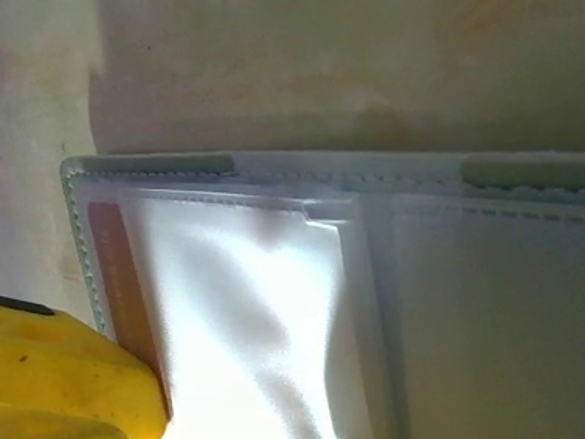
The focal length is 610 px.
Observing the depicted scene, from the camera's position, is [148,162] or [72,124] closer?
[148,162]

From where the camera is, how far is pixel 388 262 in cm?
7.3

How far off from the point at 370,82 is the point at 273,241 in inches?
0.99

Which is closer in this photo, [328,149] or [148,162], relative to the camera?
[328,149]

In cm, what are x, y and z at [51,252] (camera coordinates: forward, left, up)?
(17.6, 7.1, -1.0)

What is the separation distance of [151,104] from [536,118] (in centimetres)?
7.4

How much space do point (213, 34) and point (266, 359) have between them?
0.168ft

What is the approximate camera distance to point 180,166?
4.30 inches

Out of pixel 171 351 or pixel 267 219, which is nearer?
pixel 267 219

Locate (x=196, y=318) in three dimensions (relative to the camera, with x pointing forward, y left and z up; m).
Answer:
(0.105, 0.017, -0.017)

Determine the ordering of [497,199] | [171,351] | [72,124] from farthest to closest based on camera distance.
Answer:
[72,124]
[171,351]
[497,199]

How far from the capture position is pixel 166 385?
12.0cm

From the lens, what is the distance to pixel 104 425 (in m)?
0.090

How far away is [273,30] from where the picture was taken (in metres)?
0.086

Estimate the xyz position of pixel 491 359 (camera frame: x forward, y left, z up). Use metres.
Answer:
(0.066, -0.022, -0.015)

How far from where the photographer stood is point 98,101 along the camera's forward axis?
0.130 m

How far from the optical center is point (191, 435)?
119 millimetres

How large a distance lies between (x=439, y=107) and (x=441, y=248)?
1.6cm

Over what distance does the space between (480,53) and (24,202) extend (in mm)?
156

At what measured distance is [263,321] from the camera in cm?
9.2

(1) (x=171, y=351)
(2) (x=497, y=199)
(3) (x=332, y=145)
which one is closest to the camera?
(2) (x=497, y=199)

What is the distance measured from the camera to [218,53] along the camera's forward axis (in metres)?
0.097

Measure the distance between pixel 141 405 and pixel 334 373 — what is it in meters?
0.053
